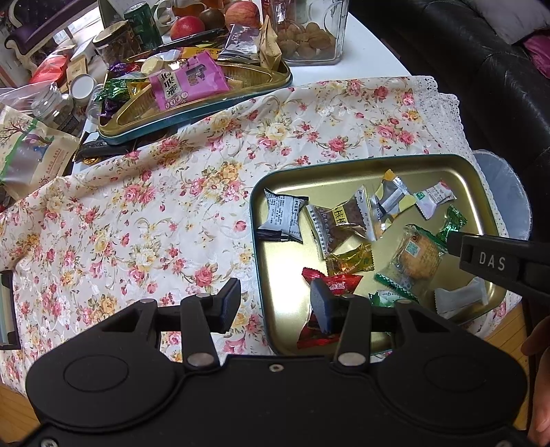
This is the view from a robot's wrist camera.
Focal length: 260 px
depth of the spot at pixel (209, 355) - 6cm
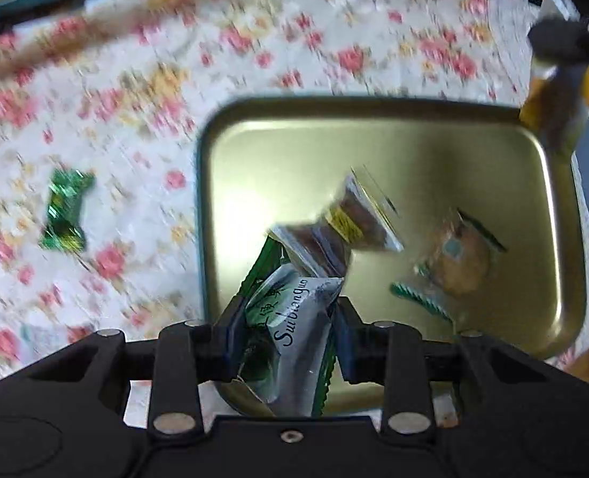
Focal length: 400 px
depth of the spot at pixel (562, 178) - 30cm
